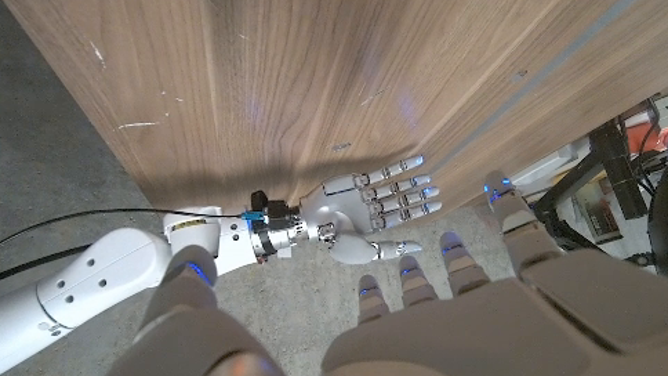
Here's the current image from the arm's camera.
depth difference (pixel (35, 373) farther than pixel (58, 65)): 38.0 centimetres
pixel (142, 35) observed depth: 23.9 centimetres
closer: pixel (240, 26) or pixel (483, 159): pixel (240, 26)
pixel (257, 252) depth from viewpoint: 44.7 centimetres
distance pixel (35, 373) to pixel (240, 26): 80.3 centimetres
